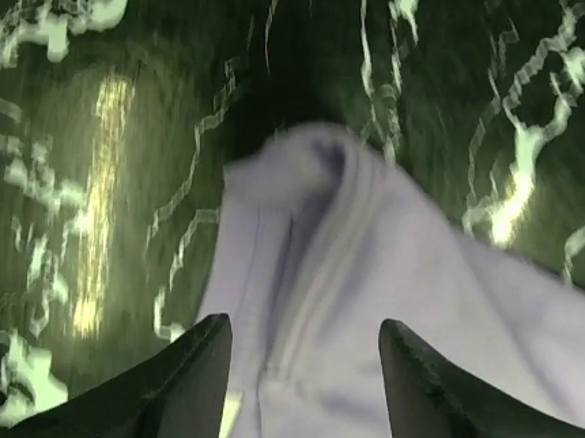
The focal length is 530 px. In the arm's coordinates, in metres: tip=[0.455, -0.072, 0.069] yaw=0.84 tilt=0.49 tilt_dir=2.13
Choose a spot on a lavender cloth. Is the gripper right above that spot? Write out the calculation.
Lavender cloth: at (332, 245)
Where the gripper would land: (286, 261)
Gap right in the picture: about 0.016 m
Gap up in the picture: about 0.006 m
Picture right, in the arm's axes = (cos(yaw), sin(yaw)) = (cos(0.84), sin(0.84)) = (0.667, 0.745)
Picture up, in the arm's axes = (-sin(yaw), cos(yaw)) = (-0.745, 0.667)
Move = gap right * picture right + gap up * picture up = 0.016 * (0.667, 0.745) + 0.006 * (-0.745, 0.667) = (0.006, 0.016) m
Goal = tip + move = (0.455, -0.072) + (0.006, 0.016) = (0.461, -0.056) m
Distance to move = sqrt(0.006^2 + 0.016^2) = 0.017 m
Lined up (within 0.02 m)? 0.017 < 0.02, so yes
